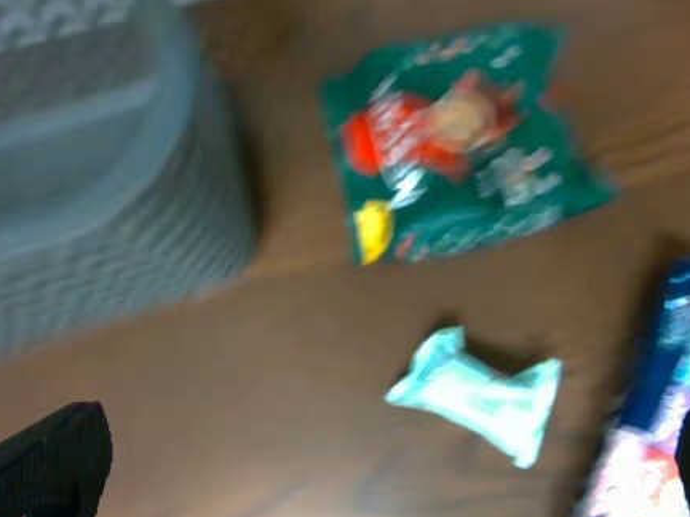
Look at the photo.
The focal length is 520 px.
<question>Can you see a teal packet? True or false?</question>
<answer>True.</answer>
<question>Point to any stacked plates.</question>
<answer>Not in view.</answer>
<question>So how much further back is pixel (74, 19) than pixel (61, 501), then?</question>
<answer>About 38.4cm.</answer>
